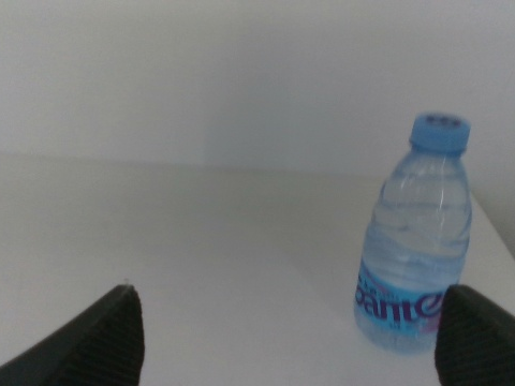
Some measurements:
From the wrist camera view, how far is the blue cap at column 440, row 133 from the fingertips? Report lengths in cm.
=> 19.9 cm
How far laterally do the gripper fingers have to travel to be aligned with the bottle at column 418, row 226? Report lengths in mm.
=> 90 mm right
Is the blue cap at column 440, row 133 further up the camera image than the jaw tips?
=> yes
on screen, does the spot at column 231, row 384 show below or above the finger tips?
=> below
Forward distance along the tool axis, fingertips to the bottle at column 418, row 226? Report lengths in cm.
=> 18.0 cm
